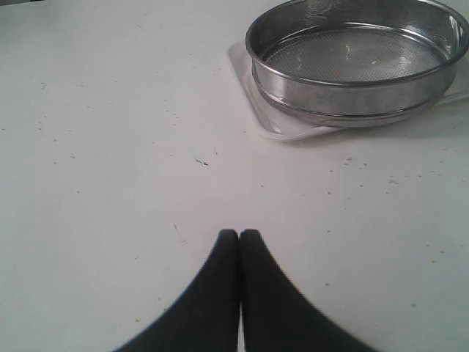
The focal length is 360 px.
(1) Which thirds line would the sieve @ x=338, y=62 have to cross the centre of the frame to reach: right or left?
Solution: Left.
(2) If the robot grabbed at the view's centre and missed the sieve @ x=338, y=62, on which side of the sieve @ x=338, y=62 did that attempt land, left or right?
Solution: Left.
